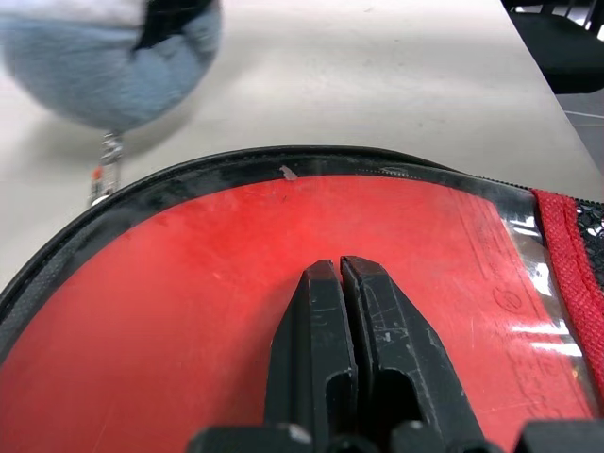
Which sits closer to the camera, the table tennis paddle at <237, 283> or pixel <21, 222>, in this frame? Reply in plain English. I'd say the table tennis paddle at <237, 283>.
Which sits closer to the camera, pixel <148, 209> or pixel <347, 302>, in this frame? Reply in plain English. I'd say pixel <347, 302>.
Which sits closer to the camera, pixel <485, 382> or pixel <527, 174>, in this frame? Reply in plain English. I'd say pixel <485, 382>.
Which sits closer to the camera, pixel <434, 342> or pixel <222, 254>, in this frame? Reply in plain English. I'd say pixel <434, 342>.
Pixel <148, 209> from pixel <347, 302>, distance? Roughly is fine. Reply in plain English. approx 75 millimetres
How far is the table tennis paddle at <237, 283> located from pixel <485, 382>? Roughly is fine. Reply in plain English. About 69 millimetres apart.
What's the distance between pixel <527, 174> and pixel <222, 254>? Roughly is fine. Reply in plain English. Looks like 135 millimetres.
